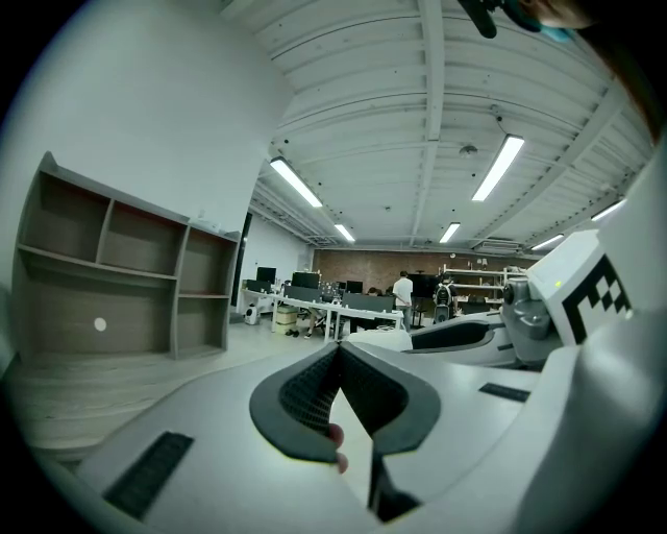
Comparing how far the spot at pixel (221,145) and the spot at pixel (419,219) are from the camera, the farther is the spot at pixel (419,219).
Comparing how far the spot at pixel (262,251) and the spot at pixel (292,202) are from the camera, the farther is the spot at pixel (262,251).
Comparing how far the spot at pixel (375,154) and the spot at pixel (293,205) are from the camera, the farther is the spot at pixel (293,205).
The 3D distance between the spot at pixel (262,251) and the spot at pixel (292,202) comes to 163 centimeters.
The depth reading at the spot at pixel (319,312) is 321 centimeters.
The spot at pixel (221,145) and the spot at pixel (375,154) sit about 193 centimeters from each other.
